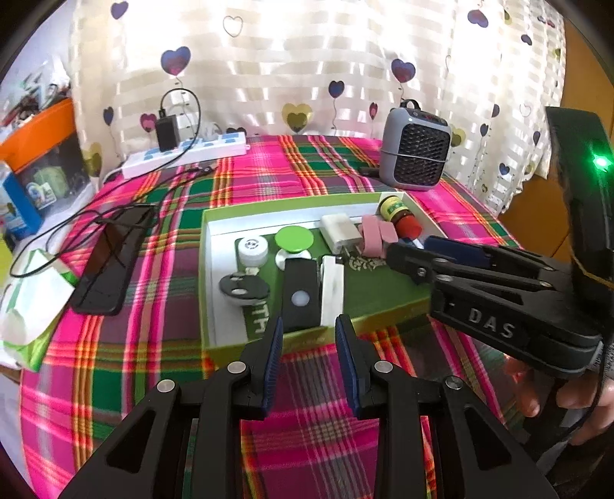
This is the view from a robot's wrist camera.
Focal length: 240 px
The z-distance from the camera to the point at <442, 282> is 8 cm.
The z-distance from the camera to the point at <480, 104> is 44 cm.
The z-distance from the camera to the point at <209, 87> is 35 cm.
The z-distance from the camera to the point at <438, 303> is 9 cm.
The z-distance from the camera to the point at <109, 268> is 19 cm.
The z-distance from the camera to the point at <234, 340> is 17 cm.
